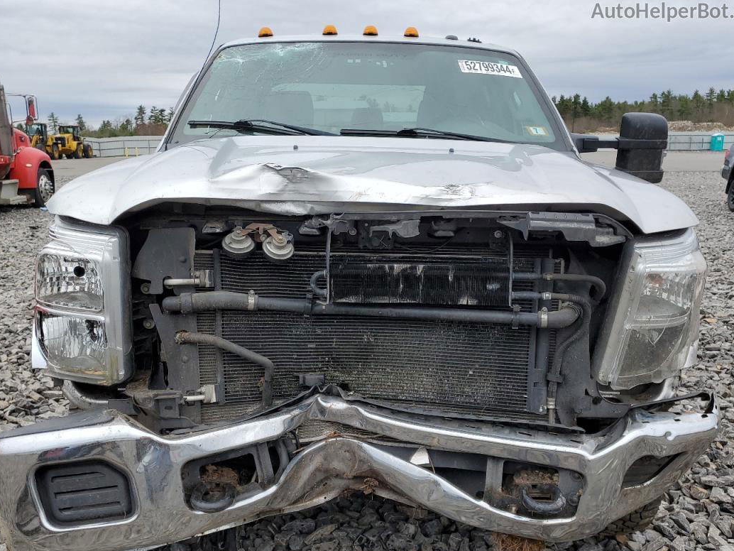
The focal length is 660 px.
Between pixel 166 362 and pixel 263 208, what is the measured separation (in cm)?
63

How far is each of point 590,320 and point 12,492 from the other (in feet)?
5.94

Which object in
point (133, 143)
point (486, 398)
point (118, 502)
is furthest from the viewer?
point (133, 143)

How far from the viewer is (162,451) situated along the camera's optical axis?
186cm

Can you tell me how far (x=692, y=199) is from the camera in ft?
49.3

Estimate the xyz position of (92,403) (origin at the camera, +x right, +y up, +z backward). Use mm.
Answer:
(-893, -417, -2143)

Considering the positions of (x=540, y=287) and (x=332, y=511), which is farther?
(x=332, y=511)

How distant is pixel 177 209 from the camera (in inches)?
83.9

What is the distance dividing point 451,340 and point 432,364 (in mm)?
106

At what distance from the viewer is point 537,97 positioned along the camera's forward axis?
3576 millimetres

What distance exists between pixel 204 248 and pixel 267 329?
0.34m

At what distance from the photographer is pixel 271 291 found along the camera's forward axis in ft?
7.26

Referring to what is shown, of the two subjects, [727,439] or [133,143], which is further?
[133,143]

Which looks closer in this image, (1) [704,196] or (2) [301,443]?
(2) [301,443]

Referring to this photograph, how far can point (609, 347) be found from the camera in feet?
6.88

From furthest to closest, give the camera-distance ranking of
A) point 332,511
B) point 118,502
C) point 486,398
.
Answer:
1. point 332,511
2. point 486,398
3. point 118,502

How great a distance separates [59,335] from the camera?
81.6 inches

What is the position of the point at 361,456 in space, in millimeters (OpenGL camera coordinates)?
(-16, -543, -1967)

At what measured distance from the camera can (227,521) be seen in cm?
194

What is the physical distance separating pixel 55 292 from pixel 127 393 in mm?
388

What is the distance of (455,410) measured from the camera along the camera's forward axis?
2.29 meters

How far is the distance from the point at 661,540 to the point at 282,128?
7.80ft

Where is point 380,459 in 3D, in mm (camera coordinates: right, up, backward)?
(41, -548, -1954)
